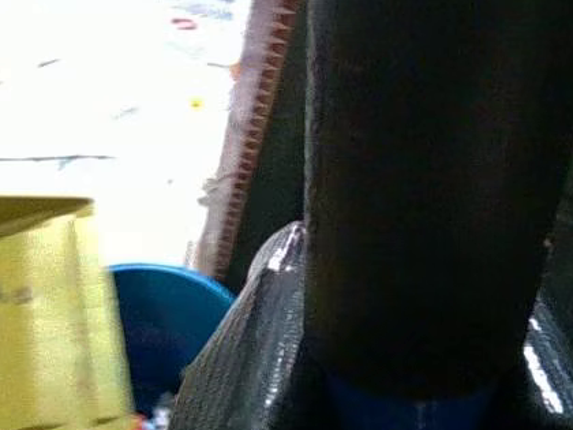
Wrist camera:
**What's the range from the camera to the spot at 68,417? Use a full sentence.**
Along the camera's viewing axis, the spot at 68,417 is 56.8 cm out.

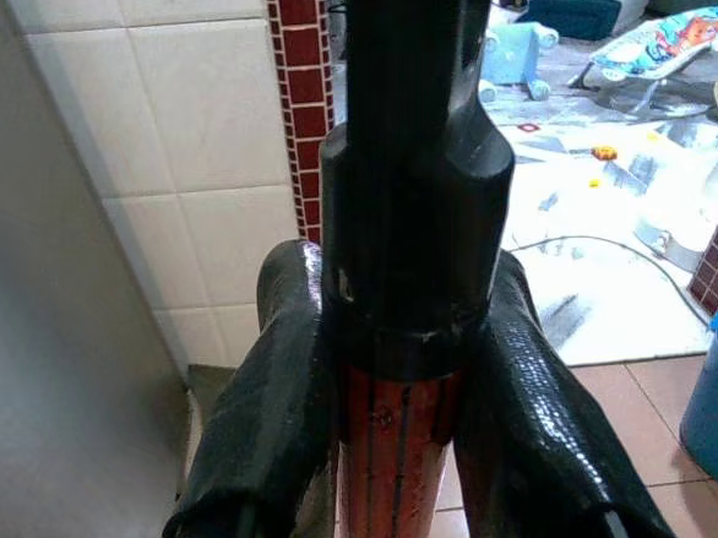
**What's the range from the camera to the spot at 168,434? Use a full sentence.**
Along the camera's viewing axis, the spot at 168,434 is 86.4 cm out.

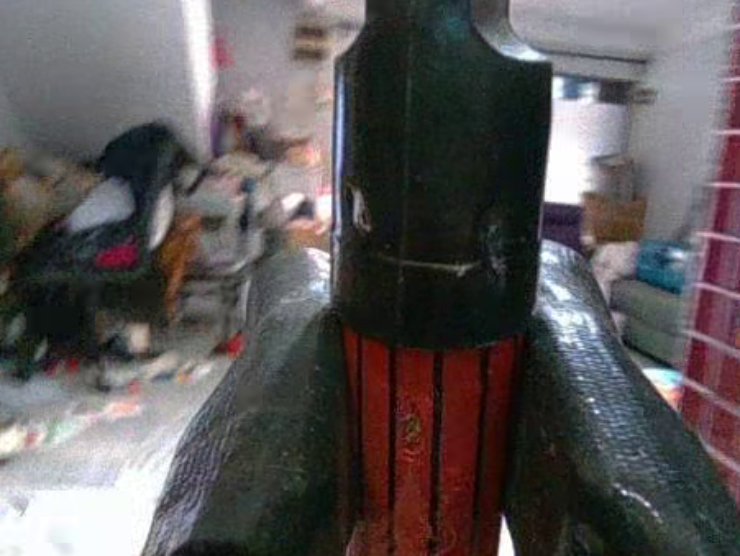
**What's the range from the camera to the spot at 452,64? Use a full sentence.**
Along the camera's viewing axis, the spot at 452,64 is 6.0 cm out.

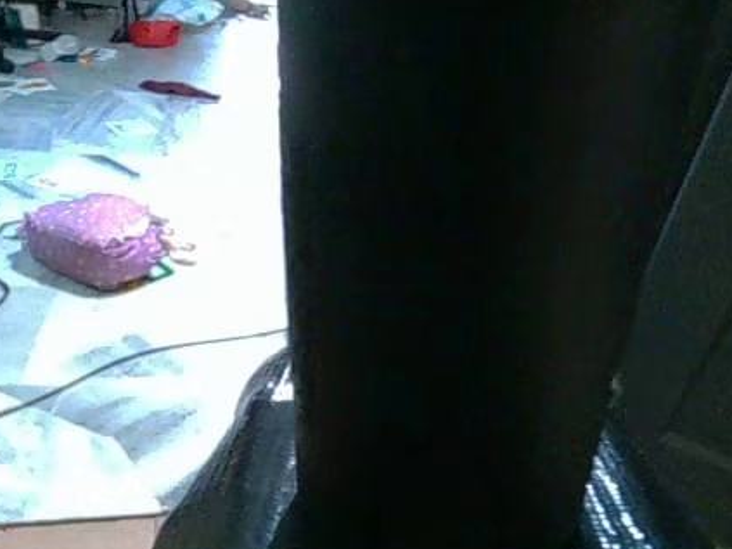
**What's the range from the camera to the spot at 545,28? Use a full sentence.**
Along the camera's viewing axis, the spot at 545,28 is 5.2 cm out.

